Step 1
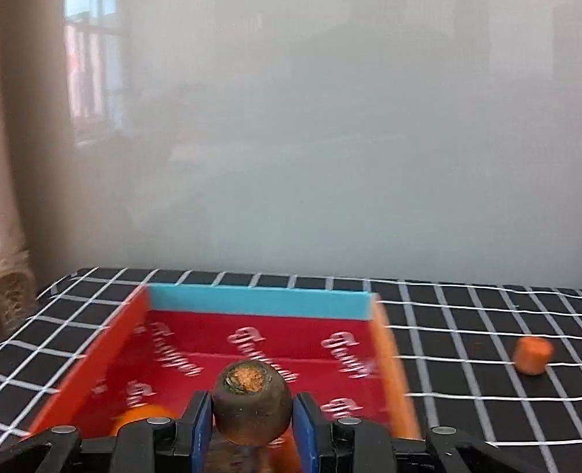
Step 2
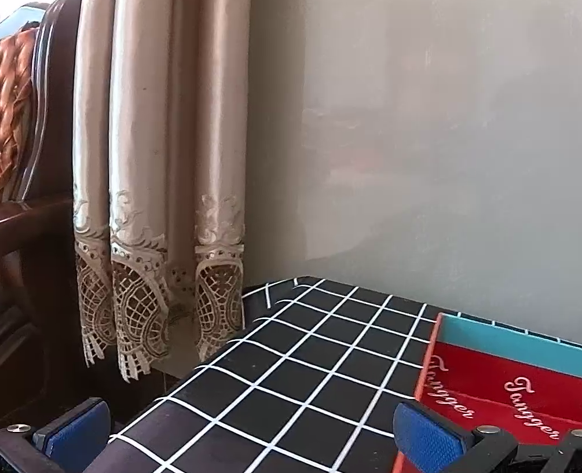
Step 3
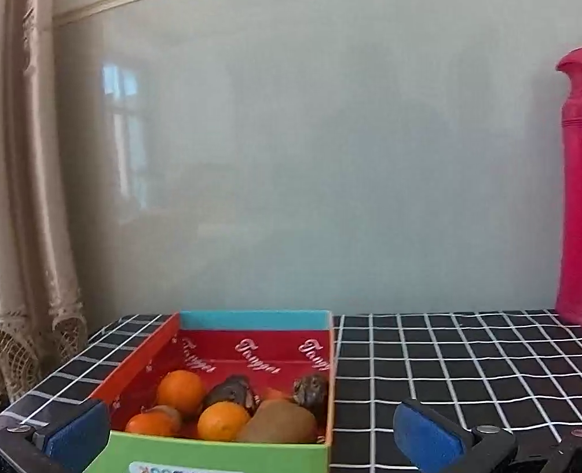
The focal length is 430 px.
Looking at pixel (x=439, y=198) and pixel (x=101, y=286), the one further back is pixel (x=101, y=286).
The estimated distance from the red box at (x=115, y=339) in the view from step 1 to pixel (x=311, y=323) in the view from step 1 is 13.8 centimeters.
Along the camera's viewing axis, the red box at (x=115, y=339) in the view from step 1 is 25.0 centimeters out.
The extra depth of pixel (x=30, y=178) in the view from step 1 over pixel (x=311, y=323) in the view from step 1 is 20.7 centimeters.
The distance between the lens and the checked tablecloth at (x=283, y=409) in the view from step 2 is 26.2 centimeters.
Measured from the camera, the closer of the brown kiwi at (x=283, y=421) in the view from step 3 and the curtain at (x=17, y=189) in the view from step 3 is the brown kiwi.
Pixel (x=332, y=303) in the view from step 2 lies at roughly 43.3 centimeters from the camera.
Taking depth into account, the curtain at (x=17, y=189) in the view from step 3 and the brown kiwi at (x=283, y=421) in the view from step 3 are 57.6 centimeters apart.
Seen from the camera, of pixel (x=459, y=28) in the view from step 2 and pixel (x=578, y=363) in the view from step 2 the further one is pixel (x=459, y=28) in the view from step 2.
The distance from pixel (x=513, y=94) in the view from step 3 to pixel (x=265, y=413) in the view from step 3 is 57.9 centimeters.
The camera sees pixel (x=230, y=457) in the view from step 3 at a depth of 21.5 centimeters.
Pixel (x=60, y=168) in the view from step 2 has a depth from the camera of 53.5 centimeters.
